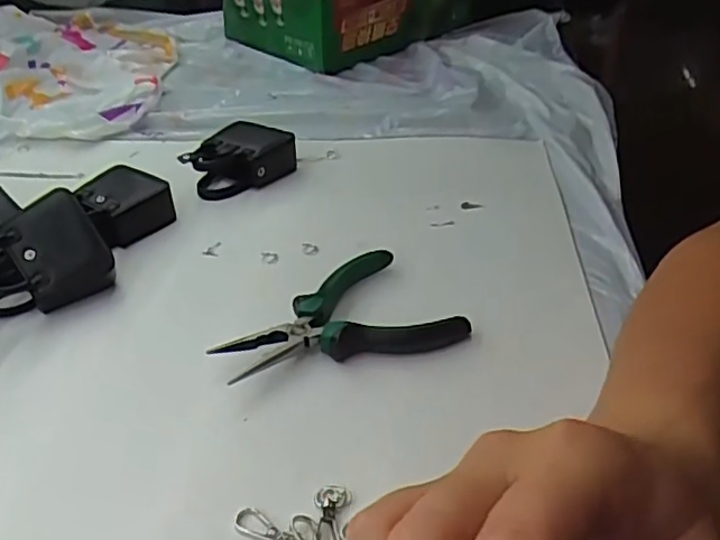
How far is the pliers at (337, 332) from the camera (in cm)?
42.0
